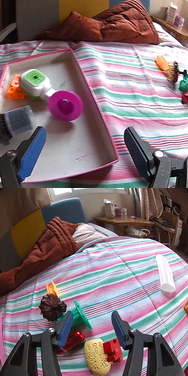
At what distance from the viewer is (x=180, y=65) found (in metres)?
0.407

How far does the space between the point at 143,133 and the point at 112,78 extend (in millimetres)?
151

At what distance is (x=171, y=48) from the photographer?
510 millimetres

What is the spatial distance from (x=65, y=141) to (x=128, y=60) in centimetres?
30.4

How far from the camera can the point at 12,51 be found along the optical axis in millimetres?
369

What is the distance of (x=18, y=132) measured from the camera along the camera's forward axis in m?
0.162

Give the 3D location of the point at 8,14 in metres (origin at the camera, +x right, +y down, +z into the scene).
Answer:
(-0.713, -0.696, 0.717)

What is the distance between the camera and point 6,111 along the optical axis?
0.669ft

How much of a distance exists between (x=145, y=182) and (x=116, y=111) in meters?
0.139

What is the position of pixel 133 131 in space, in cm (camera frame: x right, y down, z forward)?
(3.5, 3.3, 10.4)

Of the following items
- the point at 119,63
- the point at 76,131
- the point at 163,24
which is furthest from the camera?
the point at 163,24

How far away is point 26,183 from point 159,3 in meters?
1.657

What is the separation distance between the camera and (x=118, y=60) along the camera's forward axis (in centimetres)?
36.2

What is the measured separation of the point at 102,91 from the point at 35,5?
929 mm

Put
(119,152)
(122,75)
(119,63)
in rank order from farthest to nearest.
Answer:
(119,63)
(122,75)
(119,152)

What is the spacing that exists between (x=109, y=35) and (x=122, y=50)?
0.077m

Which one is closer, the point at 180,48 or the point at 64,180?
the point at 64,180

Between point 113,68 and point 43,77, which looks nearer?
point 43,77

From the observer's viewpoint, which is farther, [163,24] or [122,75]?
[163,24]

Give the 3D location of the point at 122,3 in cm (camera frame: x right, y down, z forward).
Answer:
(18.1, -53.6, 58.6)

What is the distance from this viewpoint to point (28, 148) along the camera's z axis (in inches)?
2.96

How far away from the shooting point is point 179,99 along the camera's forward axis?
0.277 meters

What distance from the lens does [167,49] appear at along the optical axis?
479 mm
